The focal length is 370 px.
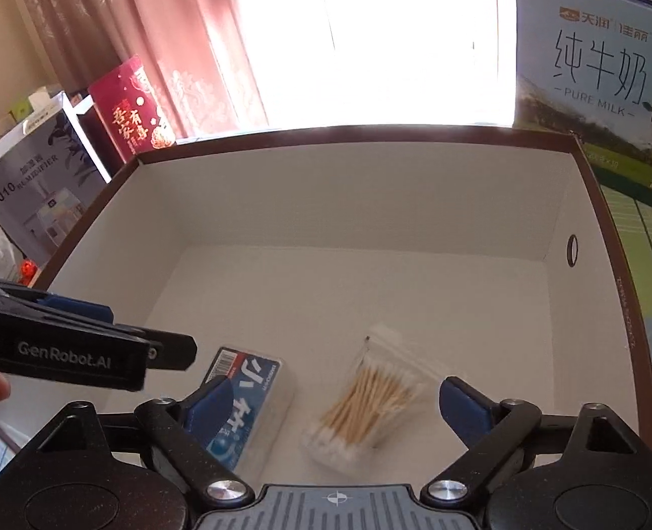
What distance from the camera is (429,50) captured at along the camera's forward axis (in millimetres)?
1284

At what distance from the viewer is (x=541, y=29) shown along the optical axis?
0.257m

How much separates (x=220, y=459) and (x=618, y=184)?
0.435 meters

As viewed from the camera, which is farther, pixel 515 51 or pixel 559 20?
pixel 515 51

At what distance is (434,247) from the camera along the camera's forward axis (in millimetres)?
294

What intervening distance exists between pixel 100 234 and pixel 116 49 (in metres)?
1.402

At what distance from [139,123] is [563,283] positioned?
53.2 centimetres

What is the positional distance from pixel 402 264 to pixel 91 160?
0.343 meters

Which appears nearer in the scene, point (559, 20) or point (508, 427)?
point (508, 427)

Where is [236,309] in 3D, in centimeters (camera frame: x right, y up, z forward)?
(-7.5, -3.6, 30.6)

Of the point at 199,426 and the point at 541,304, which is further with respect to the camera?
the point at 541,304

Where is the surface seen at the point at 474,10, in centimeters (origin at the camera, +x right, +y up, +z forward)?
(53.7, 96.2, 109.0)

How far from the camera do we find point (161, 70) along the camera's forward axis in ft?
4.155

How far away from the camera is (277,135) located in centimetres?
25.5

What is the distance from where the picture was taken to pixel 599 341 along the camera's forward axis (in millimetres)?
145

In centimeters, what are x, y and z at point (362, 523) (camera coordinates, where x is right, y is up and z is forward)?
(0.5, -4.0, 4.8)

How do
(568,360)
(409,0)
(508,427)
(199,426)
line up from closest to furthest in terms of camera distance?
(508,427), (199,426), (568,360), (409,0)

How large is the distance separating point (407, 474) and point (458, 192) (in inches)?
7.33

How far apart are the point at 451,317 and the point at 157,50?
1.488m

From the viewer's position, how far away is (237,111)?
1.391 meters

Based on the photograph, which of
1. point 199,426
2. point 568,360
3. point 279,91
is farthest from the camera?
point 279,91

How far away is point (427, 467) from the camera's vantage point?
0.634 feet

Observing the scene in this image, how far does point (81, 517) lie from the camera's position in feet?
0.130
